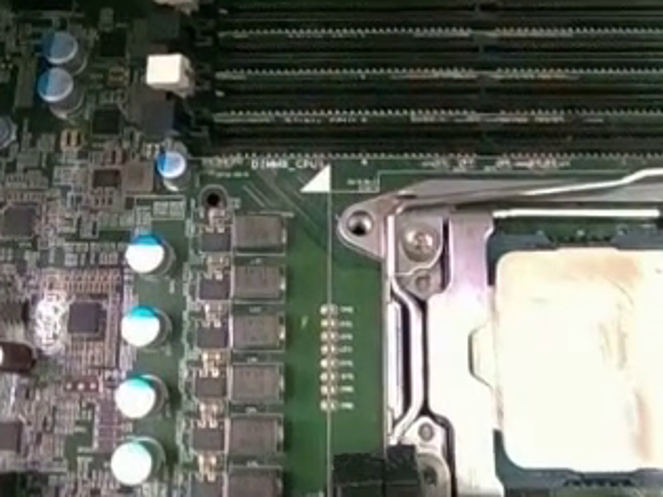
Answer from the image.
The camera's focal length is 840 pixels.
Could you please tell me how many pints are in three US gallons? There are 24 US pints in three US gallons.
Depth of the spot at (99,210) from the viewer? 7 inches
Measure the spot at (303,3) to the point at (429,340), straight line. 3 inches
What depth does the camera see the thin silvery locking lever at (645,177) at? 7 inches
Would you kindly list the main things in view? There is a green circuit board with long black memory slots, a processor in a metal frame, round capacitors and rows of grey square components.
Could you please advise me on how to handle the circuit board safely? Ground yourself against static first, and hold the board by its edges without touching the components.
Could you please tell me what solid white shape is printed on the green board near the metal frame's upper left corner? A white triangle
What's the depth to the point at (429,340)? 7 inches
